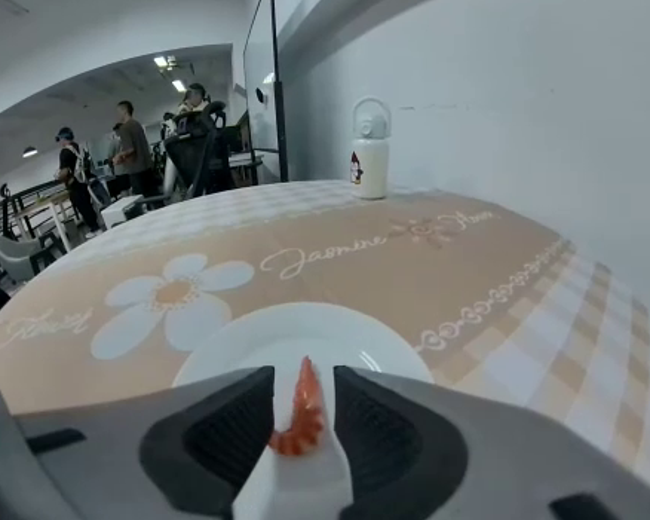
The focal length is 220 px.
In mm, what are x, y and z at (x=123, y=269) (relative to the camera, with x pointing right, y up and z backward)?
(-281, -13, -243)

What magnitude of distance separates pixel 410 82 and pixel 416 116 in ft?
0.39

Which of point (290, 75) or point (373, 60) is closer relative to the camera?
point (373, 60)

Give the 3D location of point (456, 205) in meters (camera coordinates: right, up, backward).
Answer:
(0.288, 0.117, -0.455)

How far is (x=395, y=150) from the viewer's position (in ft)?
2.53

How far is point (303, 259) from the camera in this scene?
26.7 centimetres

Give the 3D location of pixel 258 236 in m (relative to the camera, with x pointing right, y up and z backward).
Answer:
(-0.099, 0.035, -0.327)

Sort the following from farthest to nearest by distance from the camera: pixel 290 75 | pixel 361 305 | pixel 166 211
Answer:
pixel 290 75, pixel 166 211, pixel 361 305

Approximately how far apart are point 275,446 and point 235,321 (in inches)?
3.59

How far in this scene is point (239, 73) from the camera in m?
2.10

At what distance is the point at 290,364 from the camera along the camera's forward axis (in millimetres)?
143

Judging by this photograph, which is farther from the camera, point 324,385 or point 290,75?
point 290,75

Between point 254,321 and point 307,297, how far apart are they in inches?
2.31

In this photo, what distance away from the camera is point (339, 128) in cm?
108.0

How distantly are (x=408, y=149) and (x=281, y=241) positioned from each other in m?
0.64

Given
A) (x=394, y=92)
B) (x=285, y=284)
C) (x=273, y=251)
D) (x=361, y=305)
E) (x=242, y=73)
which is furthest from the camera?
(x=242, y=73)

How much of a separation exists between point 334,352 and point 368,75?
3.363 ft

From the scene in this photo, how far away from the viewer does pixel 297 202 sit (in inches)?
19.10

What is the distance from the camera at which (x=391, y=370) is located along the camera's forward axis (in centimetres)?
13.5

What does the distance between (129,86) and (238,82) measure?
4.38 metres

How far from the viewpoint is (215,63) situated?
387.3 cm

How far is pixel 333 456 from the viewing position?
0.10 metres

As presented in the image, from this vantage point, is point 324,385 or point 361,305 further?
point 361,305
